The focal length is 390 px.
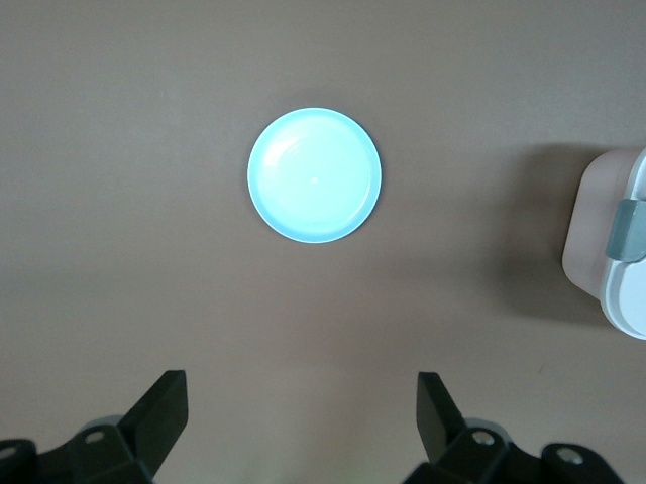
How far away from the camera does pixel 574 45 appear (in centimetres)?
51.1

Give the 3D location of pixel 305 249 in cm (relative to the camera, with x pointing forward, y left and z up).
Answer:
(58.2, 3.1, -0.5)

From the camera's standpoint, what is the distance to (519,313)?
1.930ft

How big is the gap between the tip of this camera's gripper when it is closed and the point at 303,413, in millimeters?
520

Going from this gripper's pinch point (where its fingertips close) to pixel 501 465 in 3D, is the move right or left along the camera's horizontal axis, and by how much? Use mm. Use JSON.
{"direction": "right", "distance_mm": 53}

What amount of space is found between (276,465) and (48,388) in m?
0.403

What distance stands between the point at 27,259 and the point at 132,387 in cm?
26.1

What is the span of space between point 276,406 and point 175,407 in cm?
53.8

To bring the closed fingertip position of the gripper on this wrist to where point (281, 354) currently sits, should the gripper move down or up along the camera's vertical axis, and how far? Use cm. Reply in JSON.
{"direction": "down", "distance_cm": 10.9}

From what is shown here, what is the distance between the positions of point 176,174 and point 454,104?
1.331 ft

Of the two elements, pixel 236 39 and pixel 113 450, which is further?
pixel 236 39

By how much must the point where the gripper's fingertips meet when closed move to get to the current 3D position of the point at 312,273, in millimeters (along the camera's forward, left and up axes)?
(425, 10, 21)

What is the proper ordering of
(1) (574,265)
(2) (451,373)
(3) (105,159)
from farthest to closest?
(2) (451,373), (3) (105,159), (1) (574,265)

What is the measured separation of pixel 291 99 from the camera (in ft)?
1.770

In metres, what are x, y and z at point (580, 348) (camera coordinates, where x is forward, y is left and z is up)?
(0.595, -0.391, -0.157)

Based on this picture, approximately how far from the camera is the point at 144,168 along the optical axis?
568 millimetres

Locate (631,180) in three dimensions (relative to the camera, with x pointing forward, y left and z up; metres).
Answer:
(0.407, -0.320, 0.069)

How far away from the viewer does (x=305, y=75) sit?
53.2cm

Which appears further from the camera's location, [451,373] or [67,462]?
[451,373]

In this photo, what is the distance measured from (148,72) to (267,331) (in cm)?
41.3

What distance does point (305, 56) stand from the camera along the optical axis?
20.76 inches

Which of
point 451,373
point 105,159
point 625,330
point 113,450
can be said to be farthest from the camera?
point 451,373

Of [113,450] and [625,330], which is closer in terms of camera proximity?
[113,450]

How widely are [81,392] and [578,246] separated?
0.794 metres

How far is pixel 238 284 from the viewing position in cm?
59.8

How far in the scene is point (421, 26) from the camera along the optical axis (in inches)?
20.23

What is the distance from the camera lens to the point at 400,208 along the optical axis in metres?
0.564
